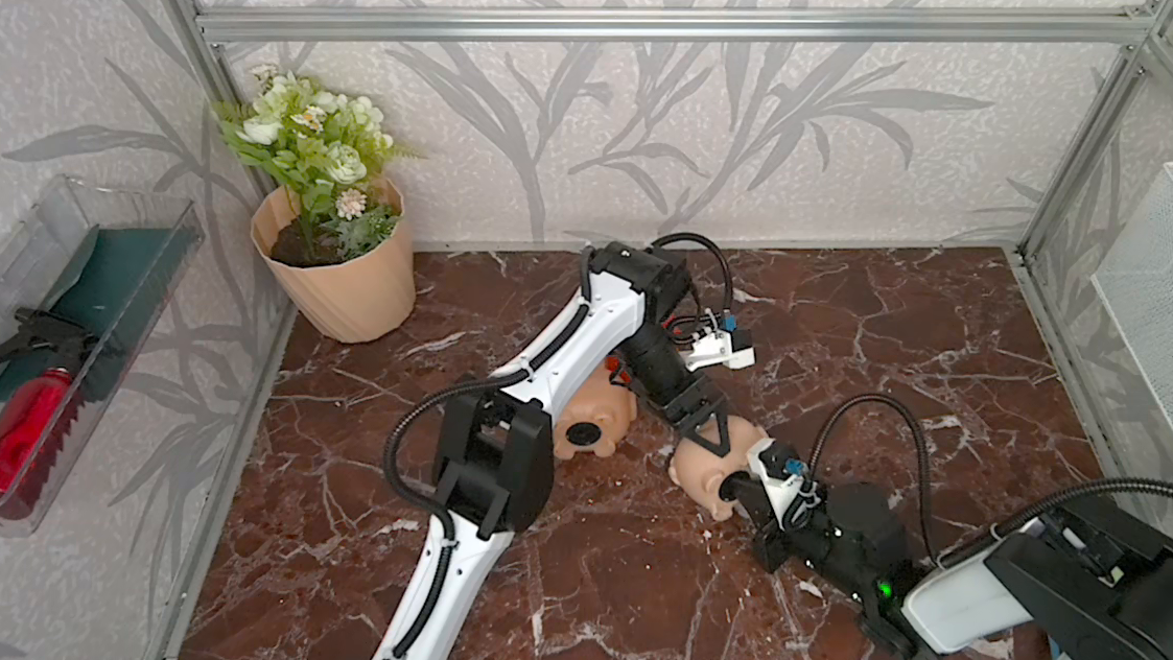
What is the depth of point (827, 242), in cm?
127.6
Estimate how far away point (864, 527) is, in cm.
70.1
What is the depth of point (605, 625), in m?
0.86
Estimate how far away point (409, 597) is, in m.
0.67
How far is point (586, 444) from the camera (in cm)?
95.6
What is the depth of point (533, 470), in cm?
63.2
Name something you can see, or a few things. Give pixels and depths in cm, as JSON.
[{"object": "green cloth in tray", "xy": [104, 311], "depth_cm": 72.5}, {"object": "terracotta pot with flowers", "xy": [337, 240], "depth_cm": 100.1}]
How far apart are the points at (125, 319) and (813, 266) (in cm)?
91.0
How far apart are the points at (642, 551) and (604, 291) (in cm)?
35.0
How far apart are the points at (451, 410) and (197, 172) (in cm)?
60.6
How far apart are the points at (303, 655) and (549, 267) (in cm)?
62.4
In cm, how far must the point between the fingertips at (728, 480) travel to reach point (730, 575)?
11.0
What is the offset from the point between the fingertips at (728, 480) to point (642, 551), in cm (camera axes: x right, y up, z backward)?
-10.0, -8.9, -1.9
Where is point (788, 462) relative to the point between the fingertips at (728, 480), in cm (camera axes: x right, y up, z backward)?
4.4, 4.6, 12.6
